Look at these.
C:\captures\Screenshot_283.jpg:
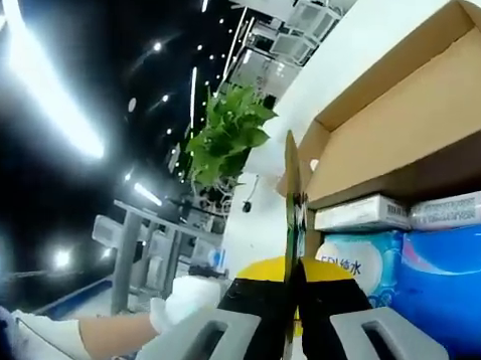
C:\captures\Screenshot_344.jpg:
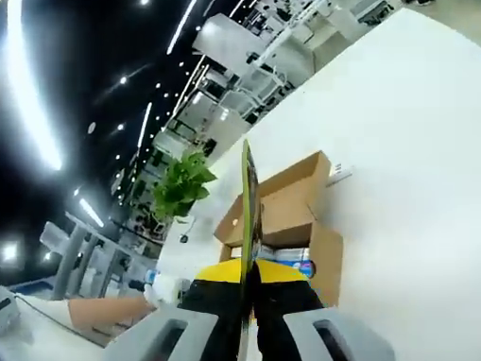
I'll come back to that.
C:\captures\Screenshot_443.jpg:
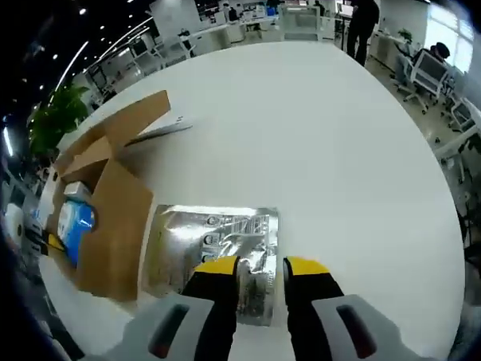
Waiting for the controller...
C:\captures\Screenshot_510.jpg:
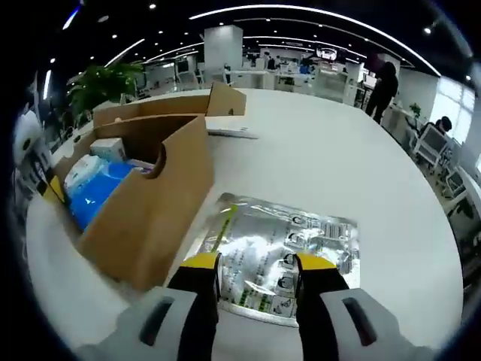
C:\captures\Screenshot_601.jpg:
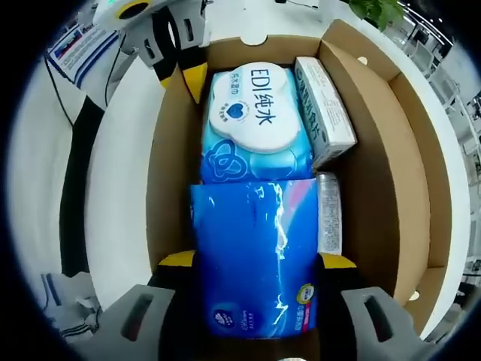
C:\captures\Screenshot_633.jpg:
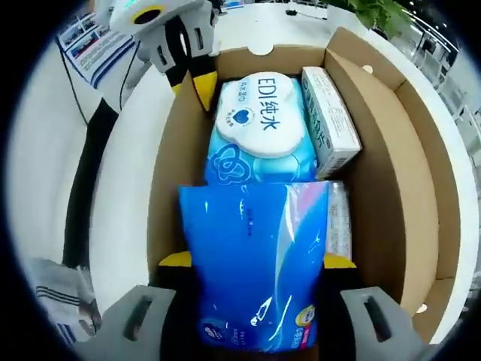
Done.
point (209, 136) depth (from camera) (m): 0.186
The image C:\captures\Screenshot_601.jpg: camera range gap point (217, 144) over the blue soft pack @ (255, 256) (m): 0.026
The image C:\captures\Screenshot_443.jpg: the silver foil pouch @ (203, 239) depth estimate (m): 0.173
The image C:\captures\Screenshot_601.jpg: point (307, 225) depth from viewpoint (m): 0.102
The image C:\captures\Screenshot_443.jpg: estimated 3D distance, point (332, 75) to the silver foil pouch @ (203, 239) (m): 0.459
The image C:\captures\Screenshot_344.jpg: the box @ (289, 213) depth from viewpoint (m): 0.370
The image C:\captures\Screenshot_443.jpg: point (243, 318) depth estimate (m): 0.117
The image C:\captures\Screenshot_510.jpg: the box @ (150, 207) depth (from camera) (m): 0.091
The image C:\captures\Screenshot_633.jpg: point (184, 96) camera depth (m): 0.120
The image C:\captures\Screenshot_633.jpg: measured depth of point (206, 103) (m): 0.159
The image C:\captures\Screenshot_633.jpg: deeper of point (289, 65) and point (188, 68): point (289, 65)
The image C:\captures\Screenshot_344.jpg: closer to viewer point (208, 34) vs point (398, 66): point (398, 66)
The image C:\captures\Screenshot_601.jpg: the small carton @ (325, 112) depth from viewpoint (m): 0.112
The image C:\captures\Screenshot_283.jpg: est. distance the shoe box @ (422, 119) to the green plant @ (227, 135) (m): 0.539
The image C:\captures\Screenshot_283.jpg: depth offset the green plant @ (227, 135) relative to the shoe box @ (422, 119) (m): 0.499
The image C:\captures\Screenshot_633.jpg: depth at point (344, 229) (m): 0.117
